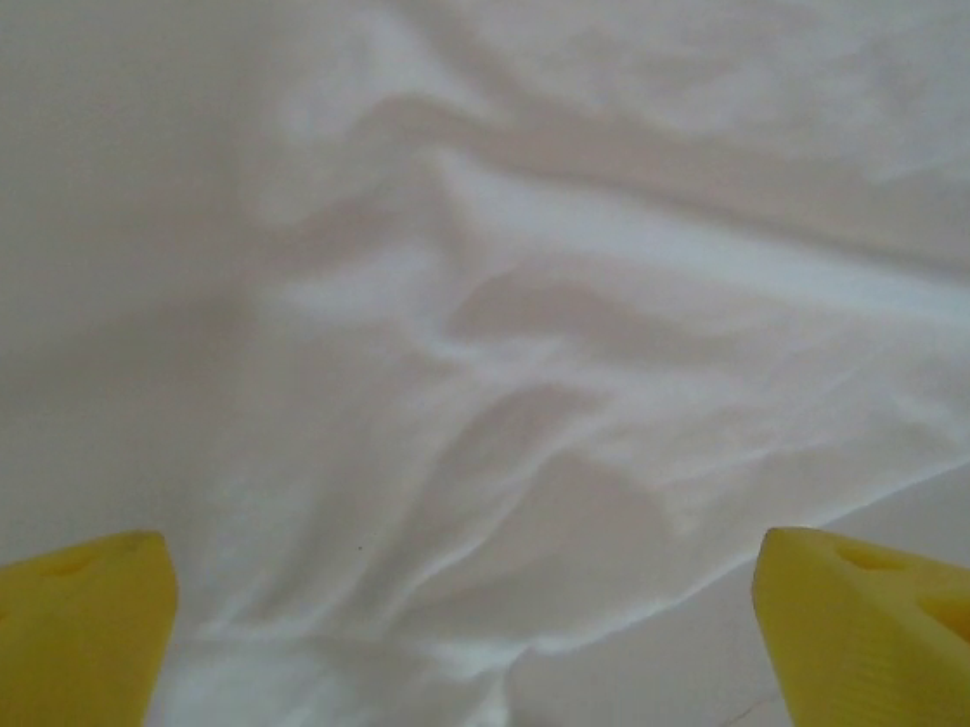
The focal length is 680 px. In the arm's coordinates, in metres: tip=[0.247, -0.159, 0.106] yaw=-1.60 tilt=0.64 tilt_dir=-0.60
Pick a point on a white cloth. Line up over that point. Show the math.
White cloth: pixel (461, 260)
Spot straight below the gripper: (335, 471)
Gap right in the picture ≈ 0.035 m
Gap up in the picture ≈ 0.057 m
Picture right, in the arm's axes = (cos(yaw), sin(yaw)) = (cos(-1.60), sin(-1.60)) = (-0.029, -1.000)
Picture up, in the arm's axes = (-sin(yaw), cos(yaw)) = (1.000, -0.029)
Move = gap right × picture right + gap up × picture up = 0.035 × (-0.029, -1.000) + 0.057 × (1.000, -0.029) = (0.056, -0.037) m
Goal = tip + move = (0.247, -0.159) + (0.056, -0.037) = (0.303, -0.196) m
Length of the move = √(0.056² + (-0.037)²) = 0.067 m
Already lined up (within 0.02 m)? 0.067 ≥ 0.02, so no
